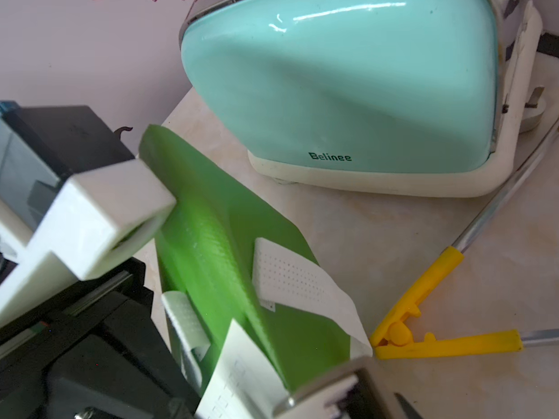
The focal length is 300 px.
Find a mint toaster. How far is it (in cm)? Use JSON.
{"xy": [365, 86], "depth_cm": 20.2}
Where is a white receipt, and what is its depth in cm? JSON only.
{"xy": [228, 397], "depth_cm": 11.5}
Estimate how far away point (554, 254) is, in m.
0.24
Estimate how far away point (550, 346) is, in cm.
22.3
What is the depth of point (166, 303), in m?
0.14
